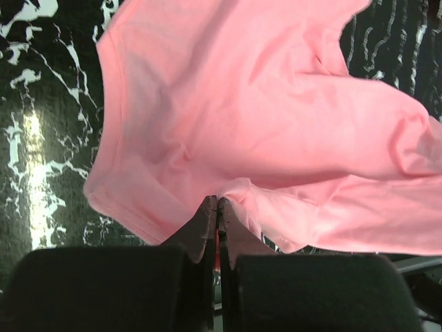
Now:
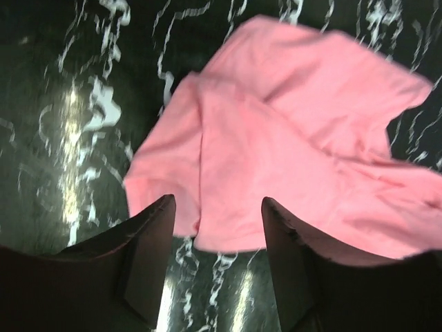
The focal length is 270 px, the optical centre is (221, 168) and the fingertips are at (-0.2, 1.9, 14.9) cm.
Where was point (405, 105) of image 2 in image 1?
[354, 7]
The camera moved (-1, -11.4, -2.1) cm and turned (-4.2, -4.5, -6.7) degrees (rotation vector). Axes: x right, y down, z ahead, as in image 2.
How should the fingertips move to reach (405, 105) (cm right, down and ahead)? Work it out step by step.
In image 1: (354, 7)
Lens distortion: small
With the camera's turn undone = (354, 7) rotated by (4.2, 4.5, 6.7) degrees = (410, -10)
Shift in y = -10 - 105 = -115 px
Pixels from centre = -10 - 168 = -178 px
Depth = (focal length × move down - pixels from centre × move ahead) / shift = (270 × (-11.4) - (-178) × (-2.1)) / (-115) = (-3078 - 373.8) / (-115) = -3451.8 / (-115) = 30.0 cm
Right of the camera ≈ 20.7 cm
Down from the camera ≈ -7.1 cm
From the fingertips = (right, down, depth) - fingertips = (20.7, -7.1, 30.0) - (-0.2, 1.9, 14.9) = (20.9, -9.0, 15.1) cm
Between the fingers? no
